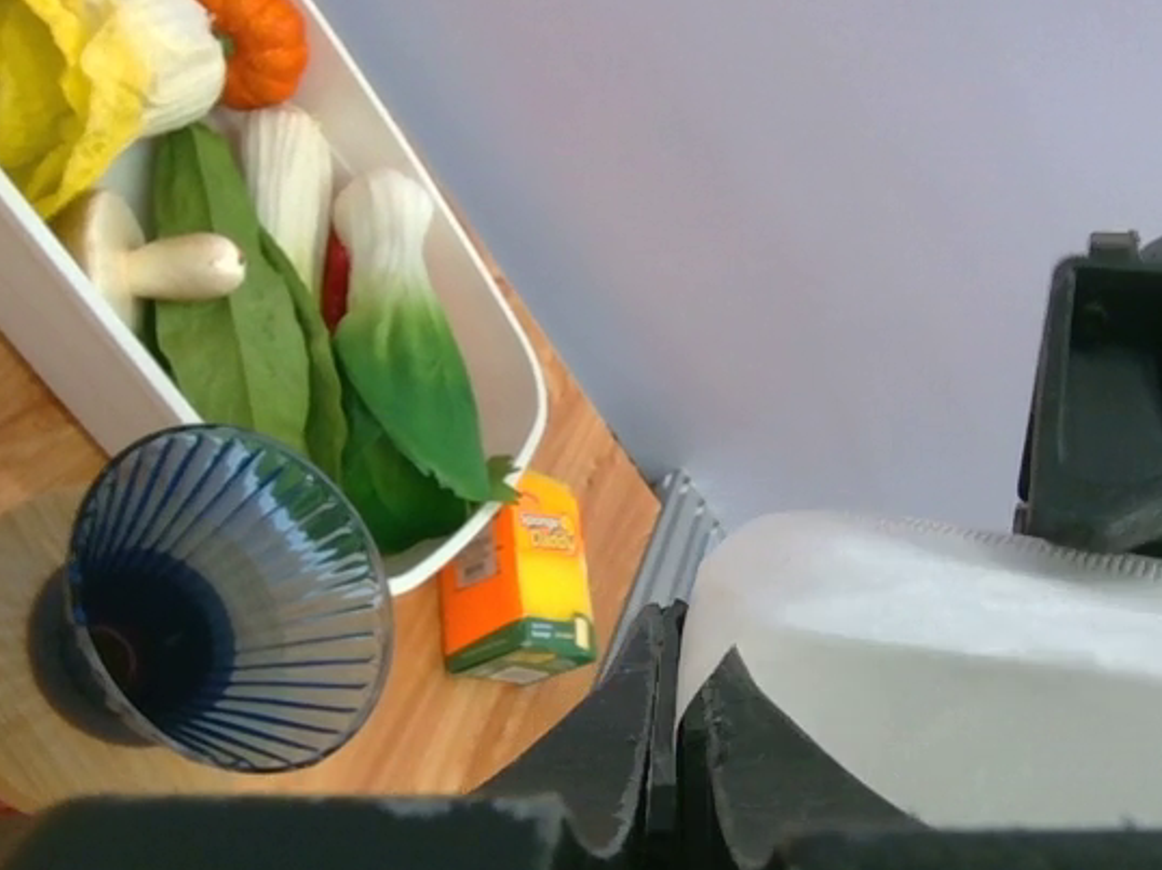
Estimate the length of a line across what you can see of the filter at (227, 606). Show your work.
Real span: about 9.1 cm
Edge pixels: (190, 757), (270, 439)
Apparent span = sqrt((270 - 190)^2 + (757 - 439)^2) = 328 px
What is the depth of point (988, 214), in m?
0.767
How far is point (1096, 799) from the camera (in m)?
0.157
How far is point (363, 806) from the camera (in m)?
0.033
